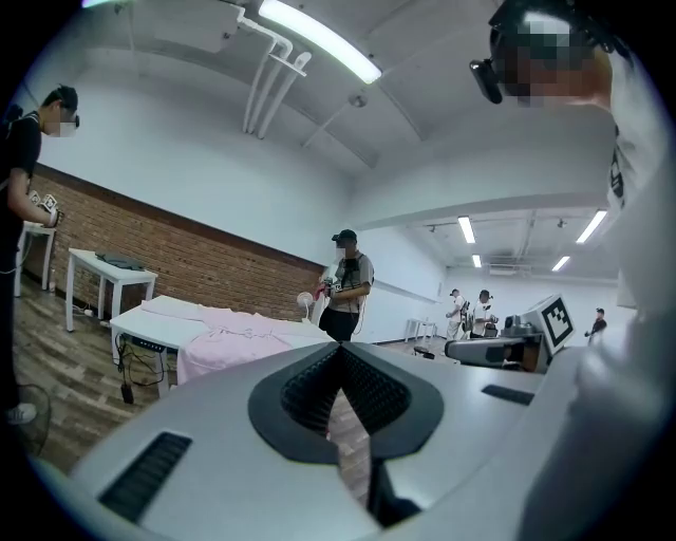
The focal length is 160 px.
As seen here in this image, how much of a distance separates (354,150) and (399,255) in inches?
97.46

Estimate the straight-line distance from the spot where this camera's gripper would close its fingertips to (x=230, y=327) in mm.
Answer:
901

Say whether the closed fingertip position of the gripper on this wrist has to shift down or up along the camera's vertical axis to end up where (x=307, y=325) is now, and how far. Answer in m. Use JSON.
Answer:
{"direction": "down", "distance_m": 0.459}

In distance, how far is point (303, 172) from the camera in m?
2.17

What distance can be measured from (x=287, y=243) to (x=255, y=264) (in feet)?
1.69

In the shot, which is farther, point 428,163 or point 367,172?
point 367,172

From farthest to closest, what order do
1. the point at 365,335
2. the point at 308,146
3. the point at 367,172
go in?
the point at 365,335, the point at 367,172, the point at 308,146

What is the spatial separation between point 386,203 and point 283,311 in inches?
81.94

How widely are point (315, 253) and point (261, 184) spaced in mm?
1205

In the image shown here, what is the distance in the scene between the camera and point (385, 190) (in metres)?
2.09

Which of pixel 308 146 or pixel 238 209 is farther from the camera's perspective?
pixel 308 146

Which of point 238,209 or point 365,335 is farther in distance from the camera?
point 365,335

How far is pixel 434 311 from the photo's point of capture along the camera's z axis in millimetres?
5183

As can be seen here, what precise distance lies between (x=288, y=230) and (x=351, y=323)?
1.44 metres

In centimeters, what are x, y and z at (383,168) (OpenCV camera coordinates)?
(69.3, -148.1, 220.6)

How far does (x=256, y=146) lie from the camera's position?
1.70 metres

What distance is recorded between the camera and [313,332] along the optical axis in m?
1.13

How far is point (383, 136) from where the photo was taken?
1919 mm

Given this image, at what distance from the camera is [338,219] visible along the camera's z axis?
2.59 m

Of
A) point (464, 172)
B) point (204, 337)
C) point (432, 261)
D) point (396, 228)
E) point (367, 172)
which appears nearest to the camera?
point (204, 337)

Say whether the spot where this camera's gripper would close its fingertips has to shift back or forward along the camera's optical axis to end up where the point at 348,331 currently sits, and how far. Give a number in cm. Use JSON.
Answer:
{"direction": "forward", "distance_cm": 146.1}

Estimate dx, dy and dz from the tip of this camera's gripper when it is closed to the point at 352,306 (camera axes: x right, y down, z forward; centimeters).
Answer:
(12.8, 39.3, 150.9)

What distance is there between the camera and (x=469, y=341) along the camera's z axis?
5.83 inches

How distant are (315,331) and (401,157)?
2445 millimetres

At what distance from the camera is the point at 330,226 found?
2495mm

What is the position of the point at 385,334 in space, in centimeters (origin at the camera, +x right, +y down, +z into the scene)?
(109.9, 169.1, 356.0)

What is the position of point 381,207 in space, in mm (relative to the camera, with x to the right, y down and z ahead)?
(581, -771, 2066)
